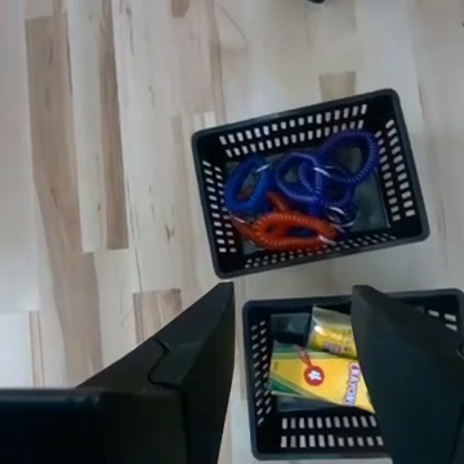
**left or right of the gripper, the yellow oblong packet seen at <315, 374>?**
Right.

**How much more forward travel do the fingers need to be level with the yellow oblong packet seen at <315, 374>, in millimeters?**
165 mm.

